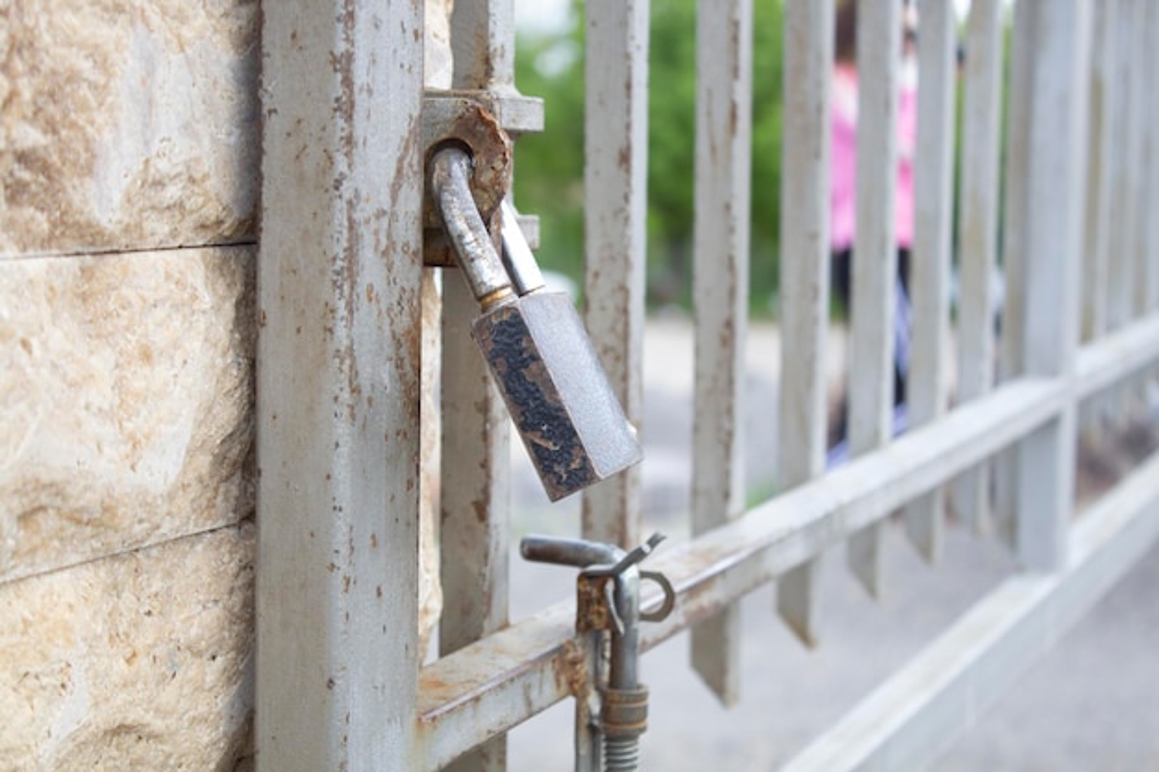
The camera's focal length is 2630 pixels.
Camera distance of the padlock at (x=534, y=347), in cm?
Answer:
69.6 centimetres.
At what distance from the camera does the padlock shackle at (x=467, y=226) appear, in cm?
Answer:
About 72.8 centimetres from the camera.
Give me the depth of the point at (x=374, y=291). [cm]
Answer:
Close to 72.4 centimetres.
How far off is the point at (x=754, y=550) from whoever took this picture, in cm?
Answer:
About 103.8 centimetres.
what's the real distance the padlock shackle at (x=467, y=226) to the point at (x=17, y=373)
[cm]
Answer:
It's about 13.6 centimetres.
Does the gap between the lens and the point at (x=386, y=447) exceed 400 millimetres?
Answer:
yes
